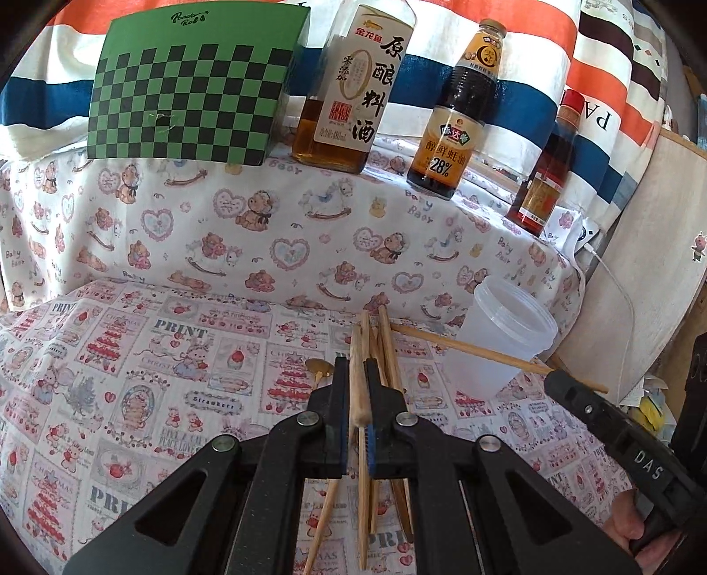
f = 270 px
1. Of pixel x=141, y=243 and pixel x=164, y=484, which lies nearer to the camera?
pixel x=164, y=484
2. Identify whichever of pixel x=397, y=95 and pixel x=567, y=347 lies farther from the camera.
pixel x=567, y=347
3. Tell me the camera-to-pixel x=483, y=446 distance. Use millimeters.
62 millimeters
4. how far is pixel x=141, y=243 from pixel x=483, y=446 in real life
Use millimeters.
291 millimeters
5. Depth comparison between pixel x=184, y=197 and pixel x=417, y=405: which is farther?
pixel x=417, y=405
